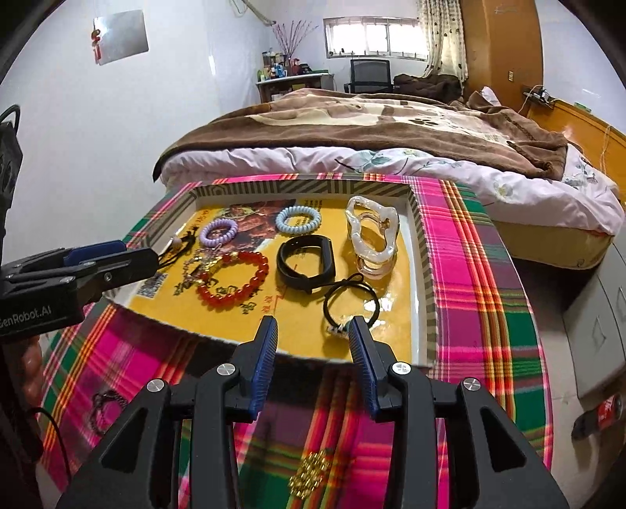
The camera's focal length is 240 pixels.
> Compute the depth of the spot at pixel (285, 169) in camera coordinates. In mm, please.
635 millimeters
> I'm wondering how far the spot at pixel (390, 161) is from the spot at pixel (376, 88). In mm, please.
2220 millimeters
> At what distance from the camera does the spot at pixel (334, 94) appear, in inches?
61.0 inches
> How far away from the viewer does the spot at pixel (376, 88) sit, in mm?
2006 millimeters
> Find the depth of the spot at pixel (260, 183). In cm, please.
32.2 centimeters
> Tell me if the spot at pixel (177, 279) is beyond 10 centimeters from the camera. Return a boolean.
true
